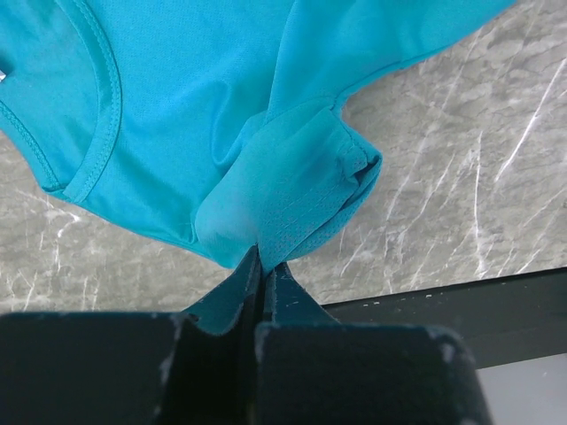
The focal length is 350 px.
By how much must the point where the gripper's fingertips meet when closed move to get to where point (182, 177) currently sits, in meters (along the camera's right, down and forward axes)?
(-0.065, -0.044, 0.097)

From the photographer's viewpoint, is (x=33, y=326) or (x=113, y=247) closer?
(x=33, y=326)

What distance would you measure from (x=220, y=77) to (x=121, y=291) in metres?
0.20

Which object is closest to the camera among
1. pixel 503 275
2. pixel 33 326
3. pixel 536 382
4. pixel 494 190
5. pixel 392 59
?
pixel 33 326

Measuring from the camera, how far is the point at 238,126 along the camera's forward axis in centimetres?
23.5

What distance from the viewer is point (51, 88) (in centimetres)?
21.8

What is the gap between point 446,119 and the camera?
0.27 m

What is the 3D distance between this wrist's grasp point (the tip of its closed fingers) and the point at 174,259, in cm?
16.1

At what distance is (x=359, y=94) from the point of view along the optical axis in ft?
0.82

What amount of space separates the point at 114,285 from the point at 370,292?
0.23 m

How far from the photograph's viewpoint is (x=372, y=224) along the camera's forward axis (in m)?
0.30

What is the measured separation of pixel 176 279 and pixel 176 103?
0.15 metres

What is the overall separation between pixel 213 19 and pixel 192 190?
11.2 cm

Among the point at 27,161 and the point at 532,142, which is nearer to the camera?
the point at 27,161

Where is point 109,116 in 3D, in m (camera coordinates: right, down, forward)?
(-0.114, -0.065, 0.227)

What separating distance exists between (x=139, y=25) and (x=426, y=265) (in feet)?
0.97

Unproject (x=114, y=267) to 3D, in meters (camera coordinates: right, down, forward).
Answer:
(-0.137, 0.043, 0.282)

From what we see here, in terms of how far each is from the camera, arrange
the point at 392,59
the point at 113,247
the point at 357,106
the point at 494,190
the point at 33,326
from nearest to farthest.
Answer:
the point at 33,326 < the point at 392,59 < the point at 357,106 < the point at 113,247 < the point at 494,190

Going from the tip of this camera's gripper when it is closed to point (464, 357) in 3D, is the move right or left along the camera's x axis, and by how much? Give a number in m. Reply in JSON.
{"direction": "right", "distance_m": 0.023}

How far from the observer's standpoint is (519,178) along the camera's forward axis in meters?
0.29

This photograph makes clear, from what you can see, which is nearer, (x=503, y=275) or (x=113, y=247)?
(x=113, y=247)

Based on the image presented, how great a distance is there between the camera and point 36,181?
245 mm

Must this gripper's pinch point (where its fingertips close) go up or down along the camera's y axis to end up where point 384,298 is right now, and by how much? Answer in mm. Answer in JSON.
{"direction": "down", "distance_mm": 63}

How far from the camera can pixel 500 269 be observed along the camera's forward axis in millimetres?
335

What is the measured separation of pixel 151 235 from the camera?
261 mm

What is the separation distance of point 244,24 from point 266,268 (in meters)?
0.17

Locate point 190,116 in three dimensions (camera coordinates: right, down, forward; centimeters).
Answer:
(-6.2, -6.6, 23.1)
